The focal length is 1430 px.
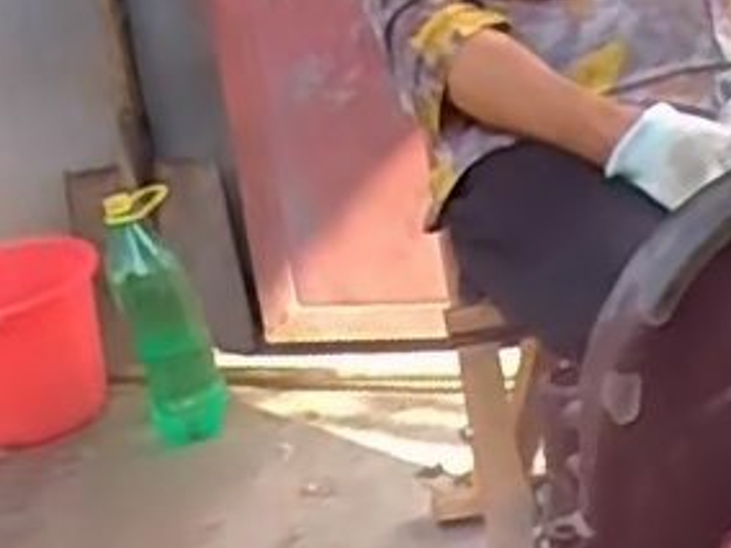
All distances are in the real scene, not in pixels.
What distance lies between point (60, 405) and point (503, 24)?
39.32 inches

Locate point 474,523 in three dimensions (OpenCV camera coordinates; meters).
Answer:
(0.113, 0.258, 1.465)

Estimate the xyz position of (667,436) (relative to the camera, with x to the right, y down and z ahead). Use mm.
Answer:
(105, 56, 493)

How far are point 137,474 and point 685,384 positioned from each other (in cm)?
126.3

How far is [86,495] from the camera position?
162.8cm

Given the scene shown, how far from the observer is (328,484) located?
1.619m

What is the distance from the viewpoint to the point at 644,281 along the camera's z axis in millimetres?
443

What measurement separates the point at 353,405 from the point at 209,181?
0.365 metres

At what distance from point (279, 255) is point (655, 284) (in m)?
1.495

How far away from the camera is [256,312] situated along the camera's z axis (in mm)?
2035

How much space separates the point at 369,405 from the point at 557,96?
0.807 m

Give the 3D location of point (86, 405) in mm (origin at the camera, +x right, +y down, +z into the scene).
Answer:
(-362, 172, 1879)

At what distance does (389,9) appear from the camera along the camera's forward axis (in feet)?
3.610

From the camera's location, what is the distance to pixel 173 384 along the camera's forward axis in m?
1.706

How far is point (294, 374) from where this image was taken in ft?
6.081

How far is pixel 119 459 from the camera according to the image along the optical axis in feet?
5.568

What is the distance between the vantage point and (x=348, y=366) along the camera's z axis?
6.113ft
